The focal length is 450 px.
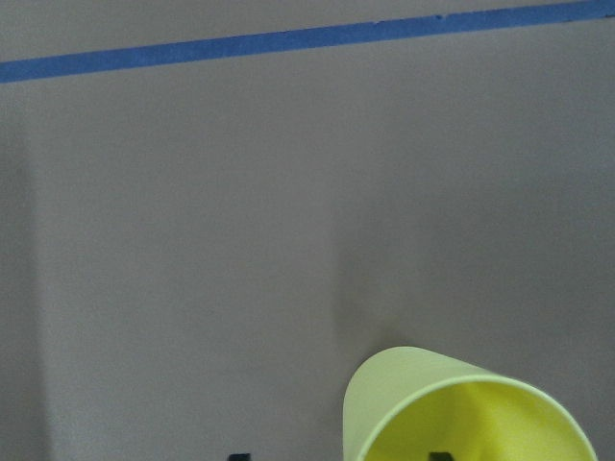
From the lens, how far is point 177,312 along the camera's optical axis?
208 millimetres

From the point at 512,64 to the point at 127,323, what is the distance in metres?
0.223

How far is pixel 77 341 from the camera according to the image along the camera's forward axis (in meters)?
0.205

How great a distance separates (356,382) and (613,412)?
0.129m

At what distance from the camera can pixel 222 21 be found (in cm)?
21.4

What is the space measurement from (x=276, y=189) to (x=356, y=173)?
39 mm

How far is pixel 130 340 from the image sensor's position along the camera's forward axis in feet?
0.678

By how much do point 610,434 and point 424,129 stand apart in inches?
6.84

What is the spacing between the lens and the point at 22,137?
207mm

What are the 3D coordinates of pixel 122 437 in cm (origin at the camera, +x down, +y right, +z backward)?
(9.4, -8.5, -20.5)

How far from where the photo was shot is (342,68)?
216 mm

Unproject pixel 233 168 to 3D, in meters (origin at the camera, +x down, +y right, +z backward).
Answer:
(-0.031, -0.035, -0.212)

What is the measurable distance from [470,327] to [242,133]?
0.143m

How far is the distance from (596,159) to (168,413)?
0.785 feet

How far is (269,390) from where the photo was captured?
0.685 ft

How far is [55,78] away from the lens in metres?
0.209

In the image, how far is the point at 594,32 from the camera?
0.222 m

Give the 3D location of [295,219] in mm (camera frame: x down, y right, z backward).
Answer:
(-7, -6, -212)
